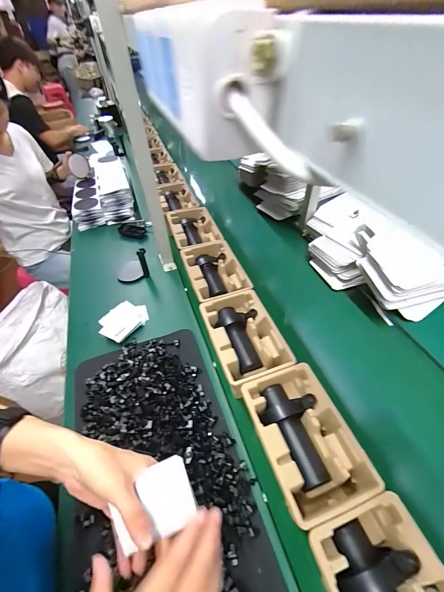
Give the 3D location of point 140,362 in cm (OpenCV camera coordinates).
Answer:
(-19.2, 15.7, 62.8)

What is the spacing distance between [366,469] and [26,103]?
2396 mm

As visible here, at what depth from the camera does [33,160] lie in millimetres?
1176

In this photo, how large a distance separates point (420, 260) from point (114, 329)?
0.875 m

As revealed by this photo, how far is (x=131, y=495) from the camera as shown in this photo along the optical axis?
251mm

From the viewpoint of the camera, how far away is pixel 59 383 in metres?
0.949

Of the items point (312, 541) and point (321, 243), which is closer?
point (312, 541)

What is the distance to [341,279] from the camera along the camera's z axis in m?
0.832

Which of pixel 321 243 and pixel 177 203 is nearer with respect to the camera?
pixel 321 243

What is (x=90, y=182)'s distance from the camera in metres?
1.183

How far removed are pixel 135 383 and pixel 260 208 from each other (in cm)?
88.1

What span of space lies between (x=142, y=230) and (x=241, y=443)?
0.838 meters

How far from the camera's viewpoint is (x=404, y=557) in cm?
35.1

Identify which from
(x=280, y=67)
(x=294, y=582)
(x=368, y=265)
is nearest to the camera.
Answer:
(x=280, y=67)

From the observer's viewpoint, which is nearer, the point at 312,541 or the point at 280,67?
the point at 280,67

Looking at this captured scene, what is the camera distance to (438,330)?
71.4cm

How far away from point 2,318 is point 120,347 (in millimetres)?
665

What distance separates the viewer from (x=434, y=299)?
29.48 inches

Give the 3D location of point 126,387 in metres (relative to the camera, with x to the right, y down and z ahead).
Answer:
(-0.209, 0.202, 0.581)

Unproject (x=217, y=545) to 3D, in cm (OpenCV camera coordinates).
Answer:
(-0.4, 22.2, 23.6)

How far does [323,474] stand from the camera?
1.458ft

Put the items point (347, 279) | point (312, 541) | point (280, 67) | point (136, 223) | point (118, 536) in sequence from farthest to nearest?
point (136, 223)
point (347, 279)
point (312, 541)
point (118, 536)
point (280, 67)

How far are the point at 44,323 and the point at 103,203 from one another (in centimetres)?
52.0
